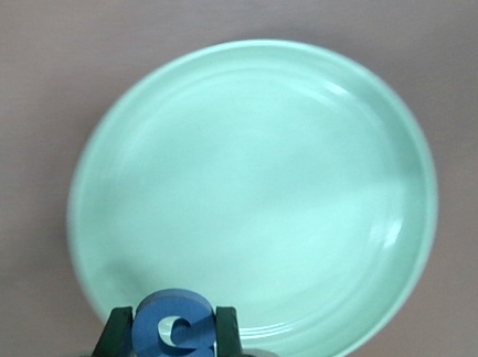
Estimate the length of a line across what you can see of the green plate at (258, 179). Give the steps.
True span ≈ 19.5 cm
Opposite edges: (87, 147), (429, 246)
Apparent span = √((429 − 87)² + (246 − 147)²) = 356 px
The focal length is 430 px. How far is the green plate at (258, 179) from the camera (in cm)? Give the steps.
Distance = focal length × true span / apparent span = 430 × 19.5 / 356 = 23.6 cm
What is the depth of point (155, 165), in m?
0.243
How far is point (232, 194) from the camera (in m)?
0.250
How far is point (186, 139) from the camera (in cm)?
24.0
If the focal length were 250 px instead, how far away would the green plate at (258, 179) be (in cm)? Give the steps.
Distance = focal length × true span / apparent span = 250 × 19.5 / 356 = 13.7 cm
